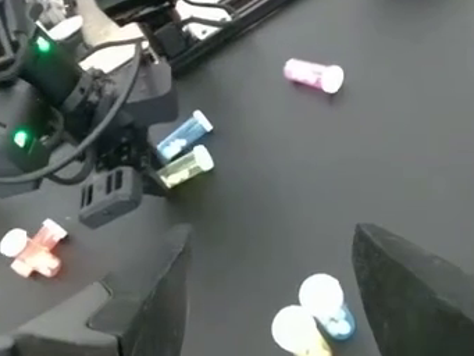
- forward TCP travel left to the blue bottle at pixel (182, 135): 38.5 centimeters.
- the yellow bottle at pixel (186, 164) left/right of gripper: Left.
- end effector to the yellow bottle at pixel (186, 164) axial: 34.4 centimeters.
- lateral gap from the jaws to the blue bottle at pixel (182, 135): 6.2 centimeters left.
